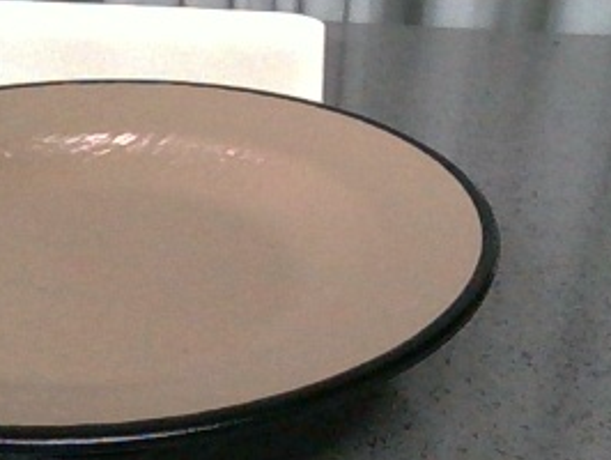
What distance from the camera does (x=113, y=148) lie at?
33.2cm

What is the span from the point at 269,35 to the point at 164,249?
14.94 inches

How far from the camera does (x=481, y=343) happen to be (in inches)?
11.35

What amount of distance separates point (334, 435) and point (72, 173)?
0.473ft

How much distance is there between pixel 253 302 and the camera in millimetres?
262

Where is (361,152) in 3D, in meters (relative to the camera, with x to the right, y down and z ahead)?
(0.018, -0.025, 0.306)

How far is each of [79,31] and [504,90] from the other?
11.55 inches

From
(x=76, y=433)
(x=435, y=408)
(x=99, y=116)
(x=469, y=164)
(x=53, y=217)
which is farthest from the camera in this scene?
(x=469, y=164)

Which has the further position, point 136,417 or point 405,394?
point 405,394

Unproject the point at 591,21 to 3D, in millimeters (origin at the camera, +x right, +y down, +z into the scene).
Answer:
(210, -152, 714)

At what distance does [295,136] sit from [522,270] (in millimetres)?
96

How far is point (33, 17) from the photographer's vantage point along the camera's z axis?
662 mm

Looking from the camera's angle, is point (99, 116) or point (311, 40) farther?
point (311, 40)

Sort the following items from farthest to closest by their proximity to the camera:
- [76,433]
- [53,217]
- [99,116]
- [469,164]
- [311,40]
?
1. [311,40]
2. [469,164]
3. [99,116]
4. [53,217]
5. [76,433]

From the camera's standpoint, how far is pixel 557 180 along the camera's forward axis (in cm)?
42.8

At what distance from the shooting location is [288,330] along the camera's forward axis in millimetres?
244

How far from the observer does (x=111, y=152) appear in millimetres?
330

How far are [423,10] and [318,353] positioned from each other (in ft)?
1.889

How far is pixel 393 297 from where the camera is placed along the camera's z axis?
0.730ft

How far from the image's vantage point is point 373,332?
0.665 feet

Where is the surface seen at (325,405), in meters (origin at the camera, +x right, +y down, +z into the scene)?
(0.004, 0.034, 0.174)

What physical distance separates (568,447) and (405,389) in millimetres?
47
